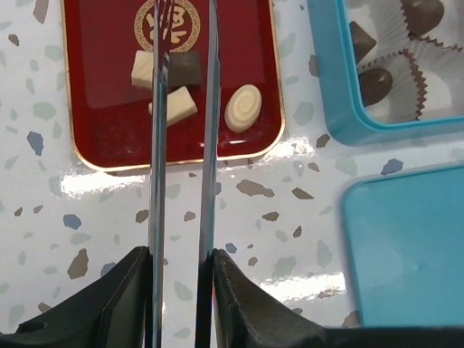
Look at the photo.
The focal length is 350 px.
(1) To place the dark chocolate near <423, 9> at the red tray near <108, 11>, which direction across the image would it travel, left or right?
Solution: Left.
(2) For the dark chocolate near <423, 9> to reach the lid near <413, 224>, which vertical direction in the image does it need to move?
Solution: Down.
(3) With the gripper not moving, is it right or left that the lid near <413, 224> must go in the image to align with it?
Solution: Left.
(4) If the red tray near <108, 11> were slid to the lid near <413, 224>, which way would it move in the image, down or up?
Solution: Down.
